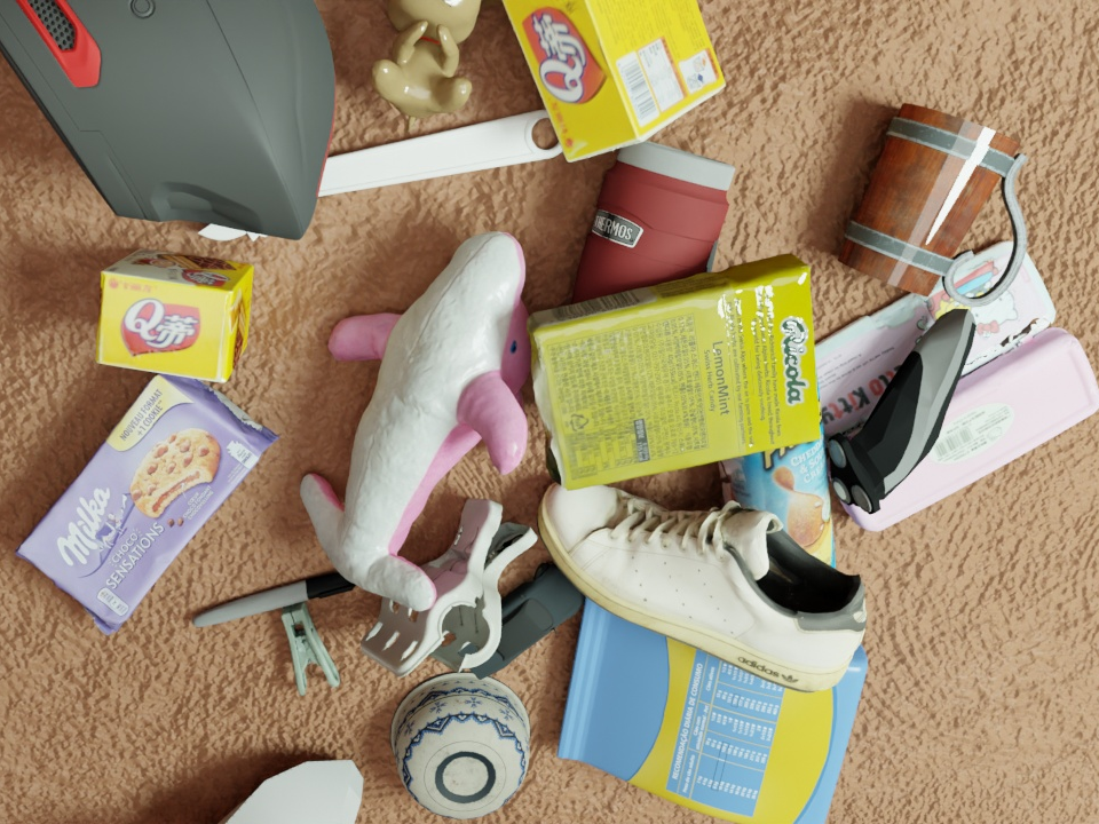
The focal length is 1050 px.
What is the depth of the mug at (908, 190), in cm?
71.5
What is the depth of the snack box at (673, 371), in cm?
67.8
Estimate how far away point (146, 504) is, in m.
0.731
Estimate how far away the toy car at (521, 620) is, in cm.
81.8
